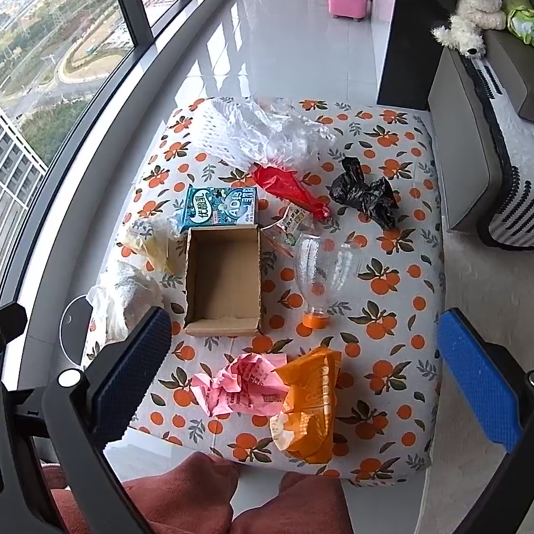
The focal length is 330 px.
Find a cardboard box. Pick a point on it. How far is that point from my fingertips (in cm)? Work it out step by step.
Where the fingertips would meet: pixel (307, 309), depth ~ 12.9 cm
Cardboard box: pixel (224, 255), depth ~ 44.9 cm
Forward = object depth - fingertip depth = 44.9 - 12.9 = 32.0 cm
Right of the fingertips ~ -11.5 cm
Down from the fingertips ~ 1.4 cm
Straight-line distance = sqrt(forward**2 + right**2 + down**2) = sqrt(32.0**2 + (-11.5)**2 + 1.4**2) = 34.0 cm
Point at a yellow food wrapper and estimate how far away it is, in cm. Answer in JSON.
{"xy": [303, 427], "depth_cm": 27.5}
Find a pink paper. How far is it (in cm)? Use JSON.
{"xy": [250, 387], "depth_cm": 32.9}
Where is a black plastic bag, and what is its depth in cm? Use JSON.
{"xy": [371, 198], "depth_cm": 44.0}
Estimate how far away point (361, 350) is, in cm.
39.4
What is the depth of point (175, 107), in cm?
157.1
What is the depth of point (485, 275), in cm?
105.4
